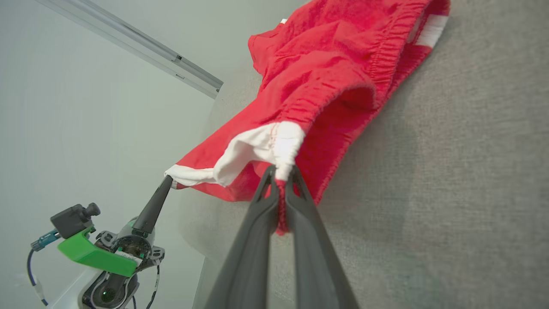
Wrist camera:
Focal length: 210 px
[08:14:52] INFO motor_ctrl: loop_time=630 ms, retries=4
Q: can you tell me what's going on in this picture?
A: a gripper in the foreground and another robot arm at the left are holding a red garment with white trim over a grey surface.
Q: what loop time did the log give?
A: 630 ms
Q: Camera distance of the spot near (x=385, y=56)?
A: 15.4 cm.
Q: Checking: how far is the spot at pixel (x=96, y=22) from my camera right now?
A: 81.9 cm.
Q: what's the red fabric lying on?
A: a grey surface
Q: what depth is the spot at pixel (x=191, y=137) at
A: 98.9 cm.
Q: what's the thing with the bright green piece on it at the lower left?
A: another robot arm
